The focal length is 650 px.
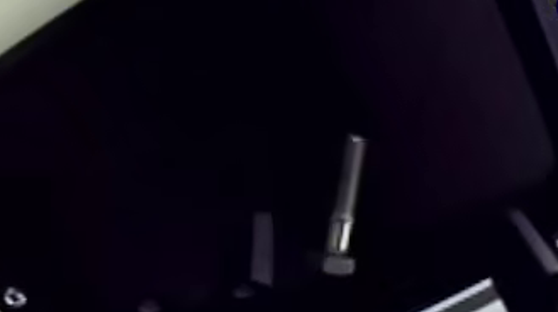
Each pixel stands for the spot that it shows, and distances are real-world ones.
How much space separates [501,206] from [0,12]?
18.1cm

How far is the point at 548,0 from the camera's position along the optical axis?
0.193 meters

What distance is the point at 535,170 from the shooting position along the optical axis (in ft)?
0.697

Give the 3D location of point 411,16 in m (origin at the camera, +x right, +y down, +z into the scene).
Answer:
(0.040, -0.042, 0.191)

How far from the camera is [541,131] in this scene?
8.17 inches

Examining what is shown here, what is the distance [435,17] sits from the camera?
19.2 centimetres

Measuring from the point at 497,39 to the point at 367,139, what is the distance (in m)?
0.053

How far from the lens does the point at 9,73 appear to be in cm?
18.6

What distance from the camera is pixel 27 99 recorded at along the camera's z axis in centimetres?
19.0

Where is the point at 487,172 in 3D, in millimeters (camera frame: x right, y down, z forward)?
(70, 5, 212)

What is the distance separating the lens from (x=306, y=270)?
223 millimetres

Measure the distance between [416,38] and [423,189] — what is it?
0.051 metres

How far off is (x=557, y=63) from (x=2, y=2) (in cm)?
18.0

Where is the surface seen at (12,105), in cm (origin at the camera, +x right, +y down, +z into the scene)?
(-8.3, -1.6, 19.0)

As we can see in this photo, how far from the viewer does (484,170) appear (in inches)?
8.35

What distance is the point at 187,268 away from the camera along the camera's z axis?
0.726 feet
